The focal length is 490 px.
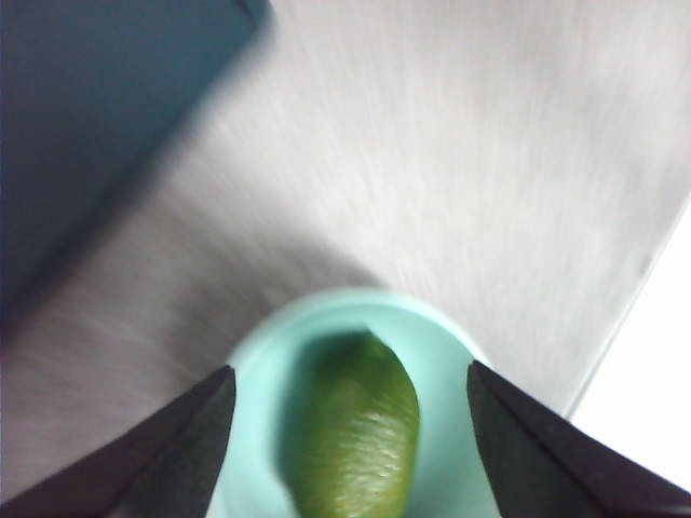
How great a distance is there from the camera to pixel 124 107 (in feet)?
0.77

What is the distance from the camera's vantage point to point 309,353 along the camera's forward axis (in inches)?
8.68

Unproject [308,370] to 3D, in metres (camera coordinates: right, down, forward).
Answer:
(-0.020, 0.049, 0.214)

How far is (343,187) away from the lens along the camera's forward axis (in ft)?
0.83

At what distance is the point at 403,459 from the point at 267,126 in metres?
0.17

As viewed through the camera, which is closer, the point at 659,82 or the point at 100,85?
the point at 100,85

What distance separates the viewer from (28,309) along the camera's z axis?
0.21 metres

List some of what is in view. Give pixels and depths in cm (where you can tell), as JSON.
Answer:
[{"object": "avocado", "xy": [356, 441], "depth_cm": 18.5}, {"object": "bowl", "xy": [259, 351]}]

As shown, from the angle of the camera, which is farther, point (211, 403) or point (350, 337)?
point (350, 337)

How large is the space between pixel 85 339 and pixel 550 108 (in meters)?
0.27

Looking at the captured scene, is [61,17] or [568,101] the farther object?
[568,101]

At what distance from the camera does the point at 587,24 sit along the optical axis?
301 mm

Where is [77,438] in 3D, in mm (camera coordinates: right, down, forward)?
(-118, 77, 211)

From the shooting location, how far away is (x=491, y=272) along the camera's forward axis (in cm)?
26.4

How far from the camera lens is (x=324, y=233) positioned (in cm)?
24.8

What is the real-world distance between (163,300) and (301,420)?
8.5 centimetres

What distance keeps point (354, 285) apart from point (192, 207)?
3.44 inches

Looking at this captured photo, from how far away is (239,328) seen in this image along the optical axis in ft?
0.76
